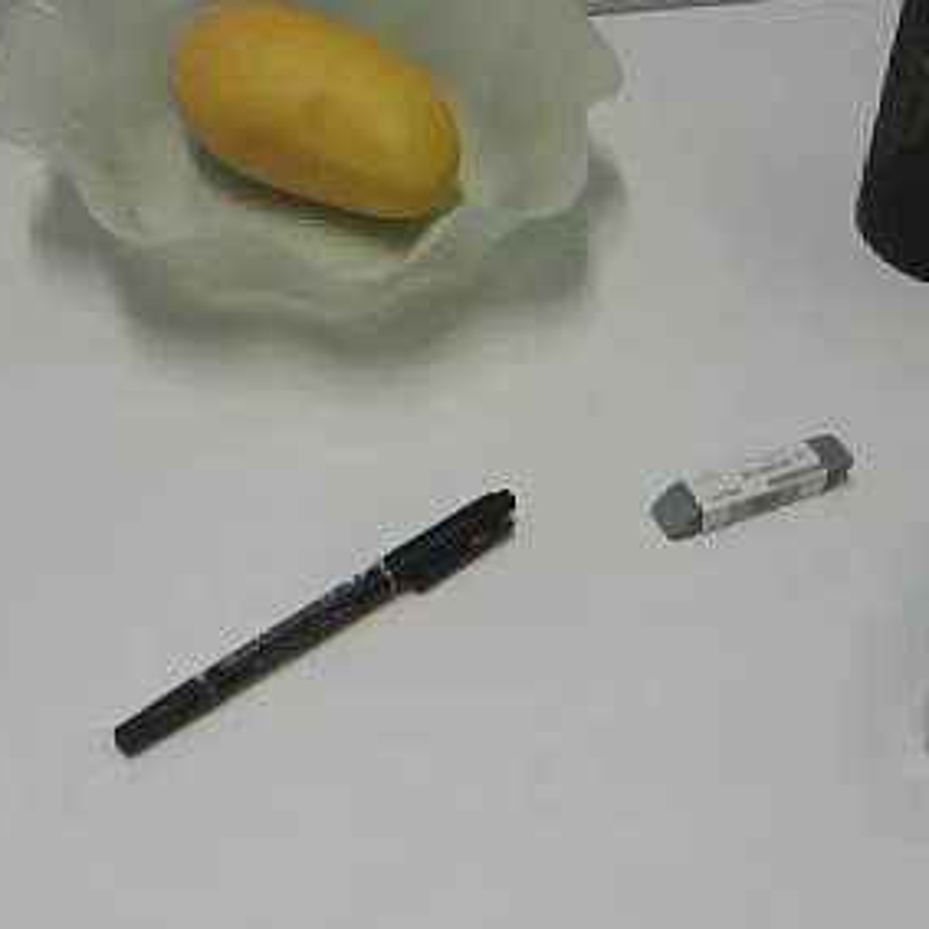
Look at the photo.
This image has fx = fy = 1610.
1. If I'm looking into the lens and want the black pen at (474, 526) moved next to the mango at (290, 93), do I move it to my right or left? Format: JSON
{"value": "right"}
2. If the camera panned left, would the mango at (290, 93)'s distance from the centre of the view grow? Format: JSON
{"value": "no"}
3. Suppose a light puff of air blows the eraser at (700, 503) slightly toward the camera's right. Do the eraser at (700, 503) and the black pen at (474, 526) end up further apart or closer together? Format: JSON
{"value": "further apart"}
